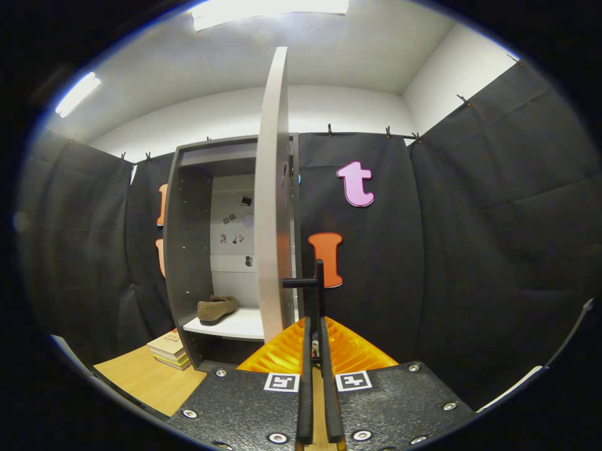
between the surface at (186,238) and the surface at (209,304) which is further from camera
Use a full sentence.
Of the surface at (186,238) and the surface at (209,304), the more remote from the camera is the surface at (186,238).
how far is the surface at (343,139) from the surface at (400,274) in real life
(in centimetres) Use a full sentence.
The estimated distance from the surface at (343,139) to the surface at (400,274) is 88.3 cm.
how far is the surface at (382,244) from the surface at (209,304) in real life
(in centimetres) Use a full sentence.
The distance separating the surface at (209,304) and the surface at (382,244) is roughly 79.9 cm.
